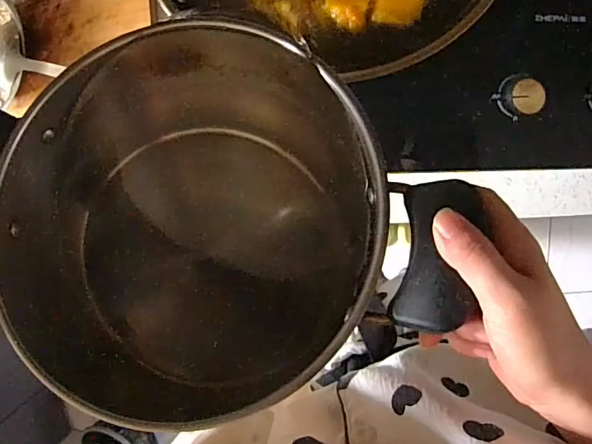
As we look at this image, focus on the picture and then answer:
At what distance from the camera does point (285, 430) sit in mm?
344

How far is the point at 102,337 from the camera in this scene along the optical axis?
38.5 cm

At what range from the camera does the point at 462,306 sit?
9.21 inches

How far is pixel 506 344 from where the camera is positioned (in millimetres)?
212

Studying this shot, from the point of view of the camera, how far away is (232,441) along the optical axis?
0.291 metres

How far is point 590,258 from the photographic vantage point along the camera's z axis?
116.8cm

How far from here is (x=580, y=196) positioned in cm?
48.7

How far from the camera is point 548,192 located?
496mm
